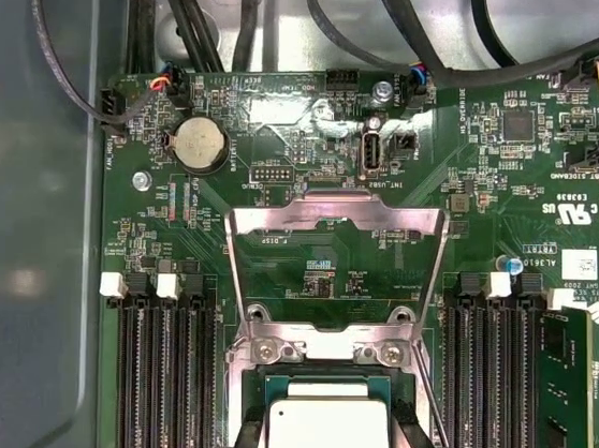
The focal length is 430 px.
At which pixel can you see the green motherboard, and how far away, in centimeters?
(491, 193), 16.3 centimeters

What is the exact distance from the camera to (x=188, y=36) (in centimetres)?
18.3

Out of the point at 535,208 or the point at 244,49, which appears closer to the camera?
the point at 535,208

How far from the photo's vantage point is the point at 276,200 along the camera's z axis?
6.58 inches

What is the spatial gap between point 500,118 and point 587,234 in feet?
0.180

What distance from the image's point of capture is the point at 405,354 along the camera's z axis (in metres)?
0.154

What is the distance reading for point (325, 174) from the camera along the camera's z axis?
0.166 metres

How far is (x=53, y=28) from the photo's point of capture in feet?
0.469

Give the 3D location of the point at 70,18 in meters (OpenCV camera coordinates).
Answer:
(-0.082, -0.073, 0.152)

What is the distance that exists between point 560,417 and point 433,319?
50 mm

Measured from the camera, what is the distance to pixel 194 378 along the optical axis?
0.160 meters

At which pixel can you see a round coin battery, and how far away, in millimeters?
[199, 144], 163 millimeters

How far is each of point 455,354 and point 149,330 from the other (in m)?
0.116

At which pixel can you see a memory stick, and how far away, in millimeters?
(566, 398), 135 millimeters

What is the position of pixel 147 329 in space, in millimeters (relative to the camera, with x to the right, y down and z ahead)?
(-58, 40, 159)

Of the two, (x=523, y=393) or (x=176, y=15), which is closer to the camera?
(x=523, y=393)

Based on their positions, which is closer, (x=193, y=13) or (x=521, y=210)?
(x=521, y=210)

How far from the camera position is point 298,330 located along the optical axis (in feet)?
0.513

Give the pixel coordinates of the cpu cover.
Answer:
(335,204)

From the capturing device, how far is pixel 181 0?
0.183m

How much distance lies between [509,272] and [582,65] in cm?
7.9
